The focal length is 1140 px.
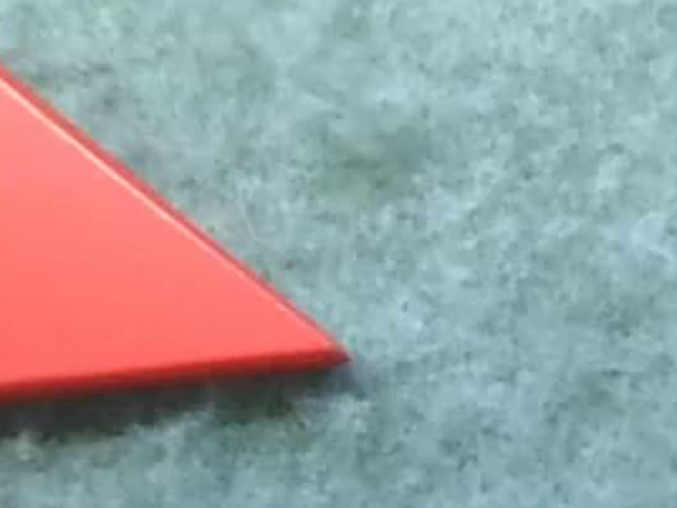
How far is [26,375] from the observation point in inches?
5.53

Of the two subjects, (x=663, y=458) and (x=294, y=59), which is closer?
(x=663, y=458)

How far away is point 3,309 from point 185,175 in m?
0.027

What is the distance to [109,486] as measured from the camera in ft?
0.475

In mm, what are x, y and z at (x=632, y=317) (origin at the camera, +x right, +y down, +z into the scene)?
(36, 8, 136)

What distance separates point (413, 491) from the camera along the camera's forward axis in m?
0.136

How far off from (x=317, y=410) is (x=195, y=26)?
0.053 m

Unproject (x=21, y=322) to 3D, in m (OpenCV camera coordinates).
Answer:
(-0.037, 0.008, 0.142)

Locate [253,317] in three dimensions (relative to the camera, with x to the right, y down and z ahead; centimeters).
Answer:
(-1.0, 0.7, 13.6)

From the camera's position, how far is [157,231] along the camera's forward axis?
141 millimetres

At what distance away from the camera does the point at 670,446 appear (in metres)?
0.131

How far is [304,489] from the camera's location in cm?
13.9

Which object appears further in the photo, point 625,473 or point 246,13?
point 246,13

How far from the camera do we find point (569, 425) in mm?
134

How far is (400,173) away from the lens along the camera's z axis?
14.6cm

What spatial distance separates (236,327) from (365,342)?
0.016 metres

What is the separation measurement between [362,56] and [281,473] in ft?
0.177

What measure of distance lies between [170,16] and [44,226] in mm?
33

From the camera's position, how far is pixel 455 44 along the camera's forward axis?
14.8cm

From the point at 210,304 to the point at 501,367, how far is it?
3.5 centimetres
